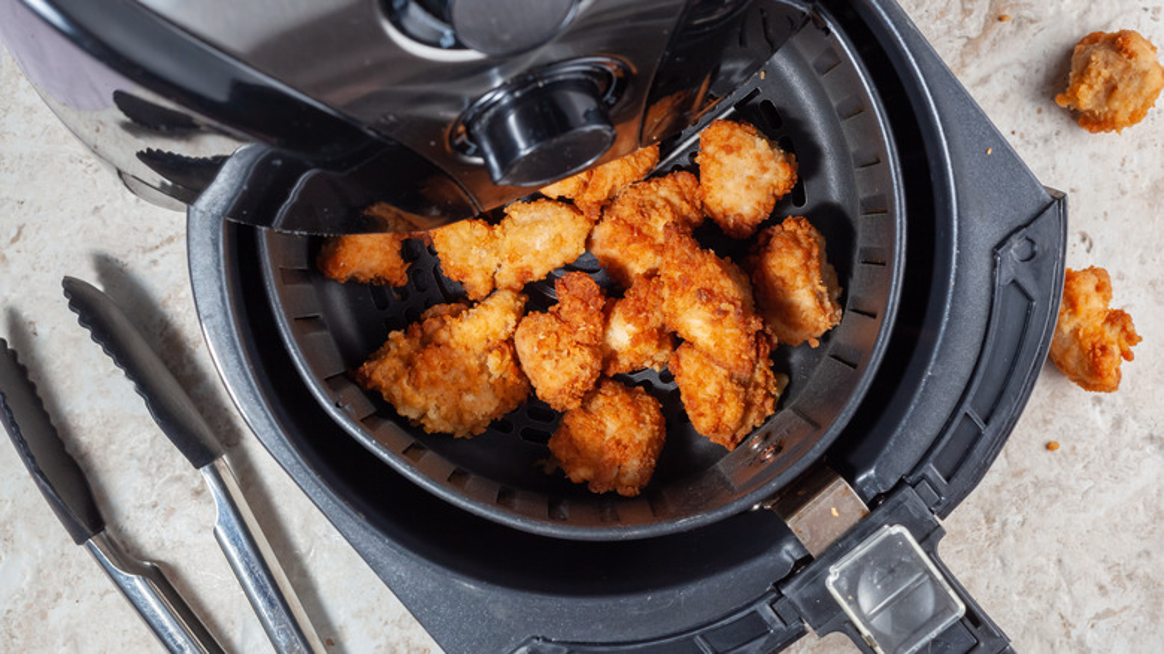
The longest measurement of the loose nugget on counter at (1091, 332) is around 45 millimeters.
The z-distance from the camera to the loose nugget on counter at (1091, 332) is 423 millimeters.
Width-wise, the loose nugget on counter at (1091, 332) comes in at 30 millimeters.
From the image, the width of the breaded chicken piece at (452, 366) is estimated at 45 millimeters.
